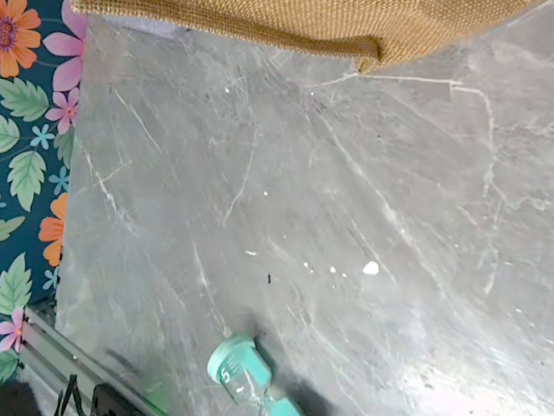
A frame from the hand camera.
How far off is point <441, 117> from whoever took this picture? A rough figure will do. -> 36 centimetres or so.
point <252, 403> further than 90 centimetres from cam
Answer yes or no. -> no
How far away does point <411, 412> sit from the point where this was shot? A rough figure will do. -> The camera is 39 centimetres from point <411, 412>.
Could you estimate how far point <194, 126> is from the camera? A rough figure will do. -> 55 centimetres from the camera.
